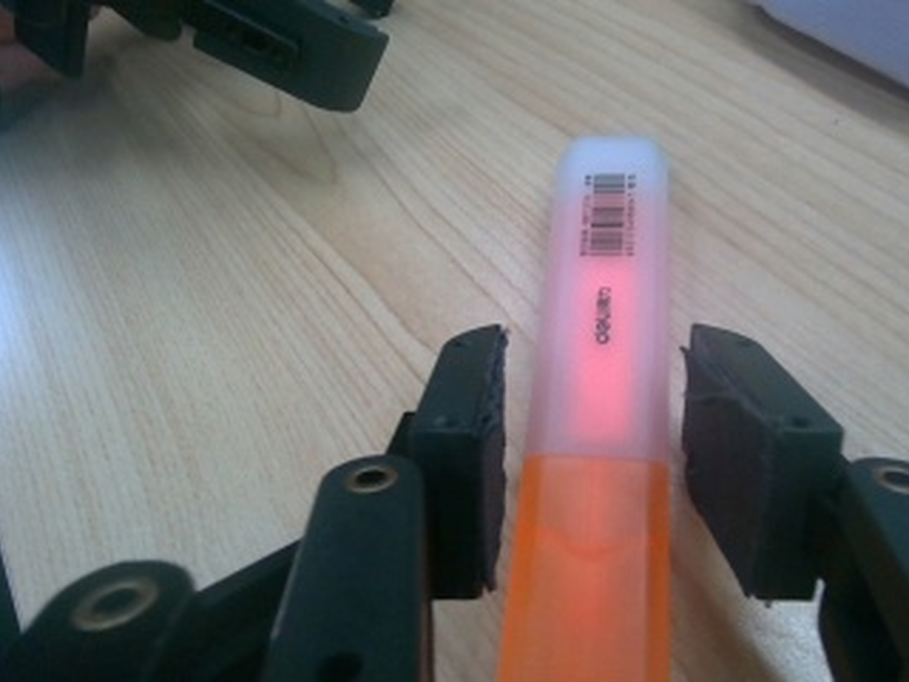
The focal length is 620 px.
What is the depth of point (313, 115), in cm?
18.3
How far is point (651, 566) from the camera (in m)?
0.089
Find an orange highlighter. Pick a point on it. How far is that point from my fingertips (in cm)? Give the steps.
Where the fingertips would meet: at (593, 376), depth ≈ 11.2 cm
Orange highlighter: at (589, 586), depth ≈ 8.8 cm
Ahead = object depth − fingertip depth = 8.8 − 11.2 = -2.4 cm
Right of the fingertips ≈ -0.2 cm
Down from the fingertips ≈ 2.9 cm
Straight-line distance = √(ahead² + right² + down²) = √((-2.4)² + (-0.2)² + 2.9²) = 3.8 cm
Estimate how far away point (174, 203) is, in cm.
16.8
